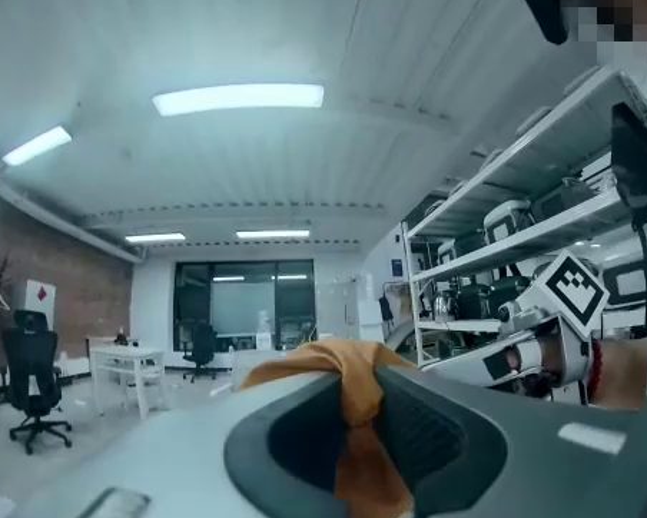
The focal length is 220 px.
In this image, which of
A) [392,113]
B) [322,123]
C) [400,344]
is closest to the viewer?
[392,113]

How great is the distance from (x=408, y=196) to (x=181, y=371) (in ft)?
18.533

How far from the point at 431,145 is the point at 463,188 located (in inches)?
51.00

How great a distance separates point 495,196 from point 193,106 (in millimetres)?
2178

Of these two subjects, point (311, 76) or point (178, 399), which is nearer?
point (311, 76)

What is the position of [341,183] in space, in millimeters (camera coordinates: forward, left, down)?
(2899, -233, -1049)

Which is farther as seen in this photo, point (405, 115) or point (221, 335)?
point (221, 335)

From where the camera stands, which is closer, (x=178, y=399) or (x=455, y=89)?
(x=455, y=89)

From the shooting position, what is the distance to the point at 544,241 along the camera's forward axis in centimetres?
78.7

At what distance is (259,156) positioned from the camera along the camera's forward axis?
232.2 centimetres

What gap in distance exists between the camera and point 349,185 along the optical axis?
2938 mm

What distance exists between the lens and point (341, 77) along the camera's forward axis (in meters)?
1.408

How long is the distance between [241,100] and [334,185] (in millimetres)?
1846

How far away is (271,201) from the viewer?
3287mm

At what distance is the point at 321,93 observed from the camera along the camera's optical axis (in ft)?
4.005

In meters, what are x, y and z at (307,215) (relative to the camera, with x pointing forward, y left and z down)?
(3.462, 0.272, -0.706)

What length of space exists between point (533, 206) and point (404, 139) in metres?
1.658

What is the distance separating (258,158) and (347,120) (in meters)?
1.180

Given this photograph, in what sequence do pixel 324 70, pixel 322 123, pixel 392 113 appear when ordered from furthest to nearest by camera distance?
pixel 322 123
pixel 392 113
pixel 324 70

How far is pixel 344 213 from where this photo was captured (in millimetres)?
3528

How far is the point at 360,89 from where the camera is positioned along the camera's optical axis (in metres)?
1.506

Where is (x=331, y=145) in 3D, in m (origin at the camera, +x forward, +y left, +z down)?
(2.188, -0.061, -1.236)

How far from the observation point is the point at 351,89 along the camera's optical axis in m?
1.511
